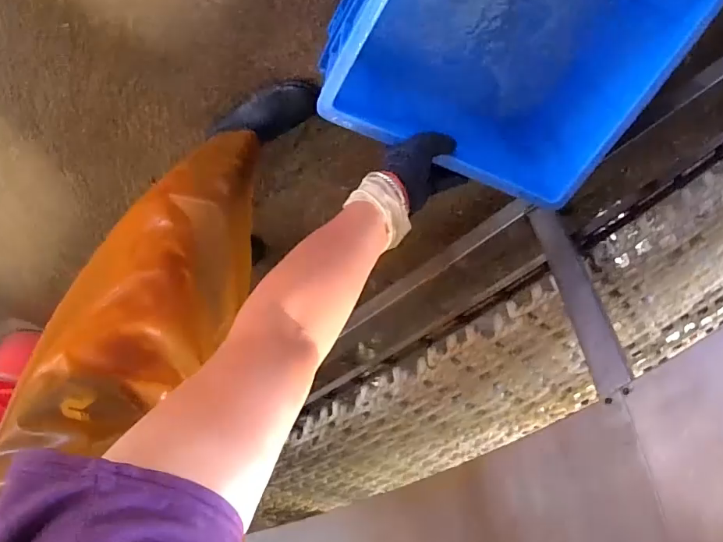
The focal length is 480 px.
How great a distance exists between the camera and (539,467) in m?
0.573

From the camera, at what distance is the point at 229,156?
0.690m

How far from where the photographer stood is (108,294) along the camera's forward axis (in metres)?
0.480

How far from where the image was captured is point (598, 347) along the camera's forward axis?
0.606 metres

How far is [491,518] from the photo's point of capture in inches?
22.96

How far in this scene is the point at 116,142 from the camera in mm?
917

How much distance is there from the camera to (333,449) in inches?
52.64

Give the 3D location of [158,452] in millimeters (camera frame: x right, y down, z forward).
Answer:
(-96, 83, 198)

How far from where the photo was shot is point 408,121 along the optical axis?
1.892 feet

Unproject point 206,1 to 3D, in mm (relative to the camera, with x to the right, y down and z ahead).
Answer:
(-287, -462, 713)

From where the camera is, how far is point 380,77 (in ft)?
1.870

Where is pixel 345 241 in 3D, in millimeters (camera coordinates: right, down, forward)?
(-14, -25, 411)
